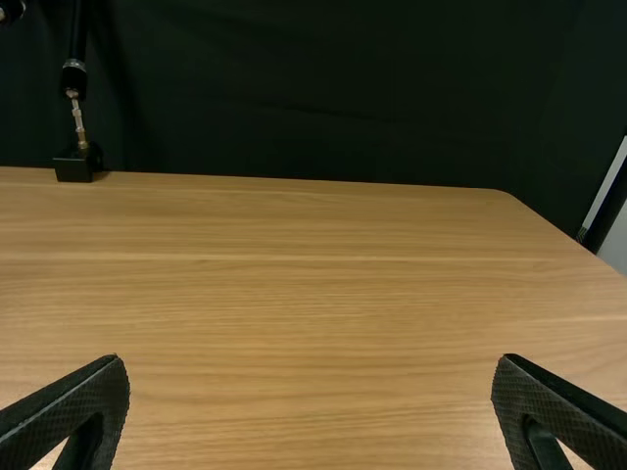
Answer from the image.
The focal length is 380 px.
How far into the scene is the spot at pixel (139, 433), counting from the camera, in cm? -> 23.8 centimeters.
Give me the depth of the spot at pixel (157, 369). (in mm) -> 280 millimeters.
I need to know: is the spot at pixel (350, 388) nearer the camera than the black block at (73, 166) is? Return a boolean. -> True
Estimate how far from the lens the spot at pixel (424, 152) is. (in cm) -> 71.2 centimeters.
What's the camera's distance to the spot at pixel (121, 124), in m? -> 0.653 meters.
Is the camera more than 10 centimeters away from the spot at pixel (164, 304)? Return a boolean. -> True
